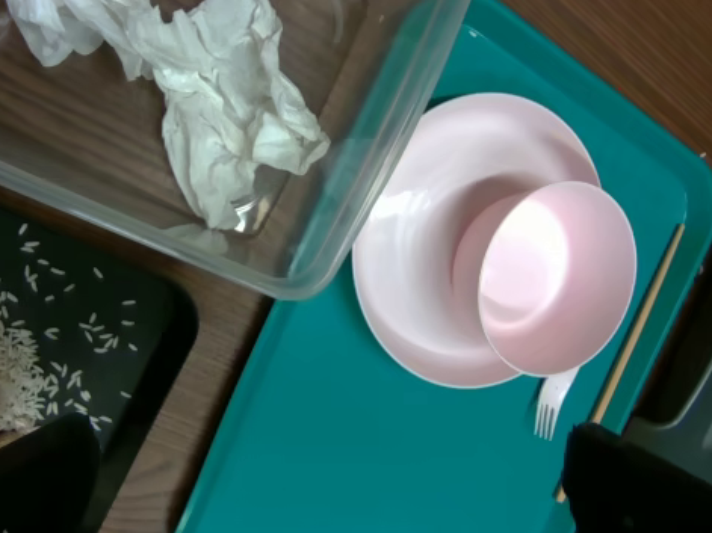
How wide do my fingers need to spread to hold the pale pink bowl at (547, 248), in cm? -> That'd be about 11.5cm.
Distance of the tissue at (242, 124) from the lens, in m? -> Close to 0.258m.
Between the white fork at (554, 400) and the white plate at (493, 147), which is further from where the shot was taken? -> The white fork, I'd say.
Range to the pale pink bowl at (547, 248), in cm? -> It's about 34.2cm away.
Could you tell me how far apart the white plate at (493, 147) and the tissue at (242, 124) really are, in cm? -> About 16.2cm.
